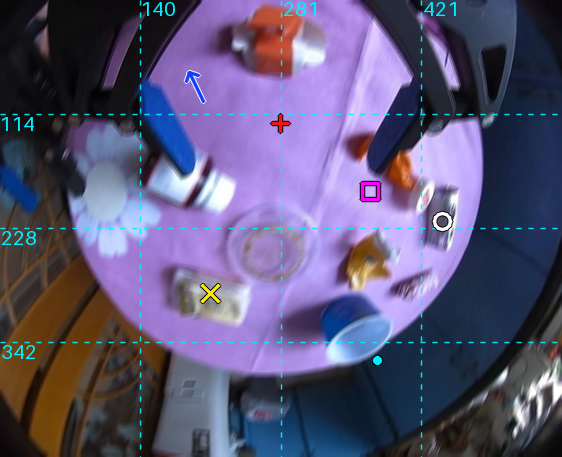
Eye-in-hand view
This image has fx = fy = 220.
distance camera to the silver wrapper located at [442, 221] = 209 millimeters
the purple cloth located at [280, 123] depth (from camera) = 163 millimeters
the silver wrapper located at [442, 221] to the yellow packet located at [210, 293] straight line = 274 millimeters
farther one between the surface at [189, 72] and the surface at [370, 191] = the surface at [370, 191]
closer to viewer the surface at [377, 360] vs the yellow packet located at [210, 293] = the yellow packet located at [210, 293]
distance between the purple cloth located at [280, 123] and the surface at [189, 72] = 92 millimeters
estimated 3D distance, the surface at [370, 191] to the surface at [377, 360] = 1166 millimeters
